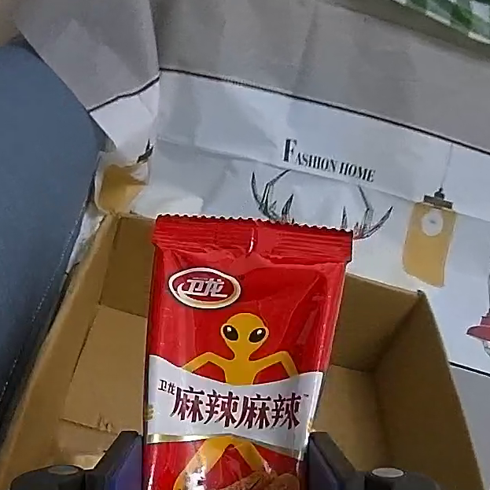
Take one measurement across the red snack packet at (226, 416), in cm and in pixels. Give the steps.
Actual span ~ 4.0 cm
Endpoints: (146, 408), (309, 426)
Span in pixels = sqrt((309 - 146)**2 + (426 - 408)**2) = 164 px
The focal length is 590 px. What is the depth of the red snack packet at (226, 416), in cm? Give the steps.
Depth = focal length * actual span / span in pixels = 590 * 4.0 / 164 = 14.4 cm
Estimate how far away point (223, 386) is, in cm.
14.4
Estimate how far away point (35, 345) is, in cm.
40.5
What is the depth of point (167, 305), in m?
0.15
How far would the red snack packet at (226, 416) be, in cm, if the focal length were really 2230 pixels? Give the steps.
Depth = focal length * actual span / span in pixels = 2230 * 4.0 / 164 = 54.4 cm
